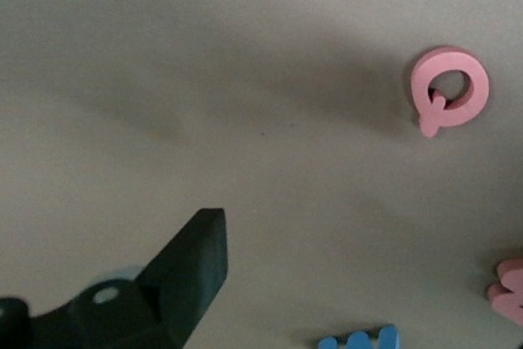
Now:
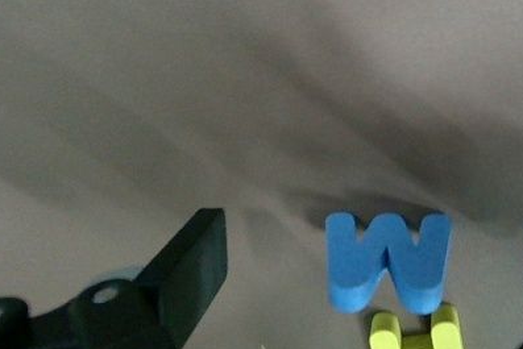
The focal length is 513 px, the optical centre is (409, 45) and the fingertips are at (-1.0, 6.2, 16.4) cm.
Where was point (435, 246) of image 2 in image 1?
out of view
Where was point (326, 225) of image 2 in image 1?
[319, 348]
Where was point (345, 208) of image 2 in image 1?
[329, 334]
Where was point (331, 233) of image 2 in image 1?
out of view
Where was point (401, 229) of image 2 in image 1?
[365, 342]
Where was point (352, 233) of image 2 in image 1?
out of view
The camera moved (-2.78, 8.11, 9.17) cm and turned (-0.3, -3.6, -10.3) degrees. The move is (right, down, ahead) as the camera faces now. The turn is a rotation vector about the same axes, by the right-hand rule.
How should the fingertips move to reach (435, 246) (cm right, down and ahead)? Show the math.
In image 1: out of view, so can't triangulate
Depth ≈ 14.8 cm
Right of the camera = (x − centre x) × depth ÷ focal length = (435 − 409) × 14.8 ÷ 513 = 0.8 cm
Down from the camera = (y − centre y) × depth ÷ focal length = (246 − 45) × 14.8 ÷ 513 = 5.8 cm
From the fingertips = (right, down, depth) − fingertips = (0.8, 5.8, 14.8) − (-1.0, 6.2, 16.4) = (1.8, -0.4, -1.6) cm
Is that point where the fingertips would close? yes
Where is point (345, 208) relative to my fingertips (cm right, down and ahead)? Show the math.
In image 1: (329, 334)
Lens distortion: small
Corrected for the turn = (329, 334) rotated by (0.3, 3.6, 10.3) degrees = (312, 312)
Parallax in y = 312 − 208 = 104 px
Pixels from centre = 312 − 45 = 267 px
Depth = (focal length × move down − pixels from centre × move ahead) ÷ parallax = (513 × 8.11 − 267 × 9.17) ÷ 104 = (4160.43 − 2448.39) ÷ 104 = 1712.04 ÷ 104 = 16.5 cm
Right of the camera = (x − centre x) × depth ÷ focal length = (345 − 409) × 16.5 ÷ 513 = -2.1 cm
Down from the camera = (y − centre y) × depth ÷ focal length = (208 − 45) × 16.5 ÷ 513 = 5.2 cm
From the fingertips = (right, down, depth) − fingertips = (-2.1, 5.2, 16.5) − (-1.0, 6.2, 16.4) = (-1.1, -1.0, 0.1) cm
Is that point where the fingertips would close? yes
